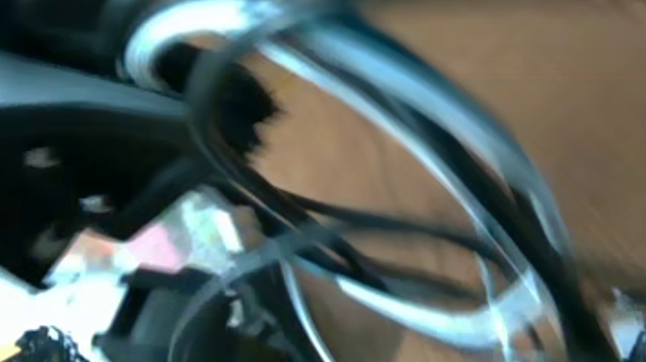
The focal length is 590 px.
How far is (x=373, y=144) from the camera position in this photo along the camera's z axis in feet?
2.10

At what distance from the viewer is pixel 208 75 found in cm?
12.9

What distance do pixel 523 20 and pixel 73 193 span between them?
0.50 m

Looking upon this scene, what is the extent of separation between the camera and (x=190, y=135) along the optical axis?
13.2 cm

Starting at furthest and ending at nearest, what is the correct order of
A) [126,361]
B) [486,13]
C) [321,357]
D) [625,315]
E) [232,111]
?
1. [486,13]
2. [321,357]
3. [126,361]
4. [625,315]
5. [232,111]

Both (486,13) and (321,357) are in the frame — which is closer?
(321,357)

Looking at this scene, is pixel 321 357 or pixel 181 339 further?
pixel 321 357

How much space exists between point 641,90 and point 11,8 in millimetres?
396

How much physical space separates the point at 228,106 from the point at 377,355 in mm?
362

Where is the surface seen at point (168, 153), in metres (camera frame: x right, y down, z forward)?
(-0.039, -0.007, 0.149)

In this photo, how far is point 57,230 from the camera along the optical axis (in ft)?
0.59

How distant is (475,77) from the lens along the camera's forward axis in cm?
57.0

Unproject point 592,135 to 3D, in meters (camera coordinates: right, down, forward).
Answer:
(0.195, -0.033, 0.420)

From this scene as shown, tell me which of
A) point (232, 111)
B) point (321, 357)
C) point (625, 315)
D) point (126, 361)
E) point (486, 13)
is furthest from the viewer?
point (486, 13)

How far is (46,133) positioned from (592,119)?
1.281 ft

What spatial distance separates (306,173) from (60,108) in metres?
0.58

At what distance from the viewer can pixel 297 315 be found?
1.769 feet

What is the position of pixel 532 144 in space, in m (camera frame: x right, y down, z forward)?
(0.165, -0.029, 0.460)

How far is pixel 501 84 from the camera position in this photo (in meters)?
0.53

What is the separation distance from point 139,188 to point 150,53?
0.130 ft

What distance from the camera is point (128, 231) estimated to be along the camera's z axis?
178 millimetres

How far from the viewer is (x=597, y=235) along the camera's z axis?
371 millimetres
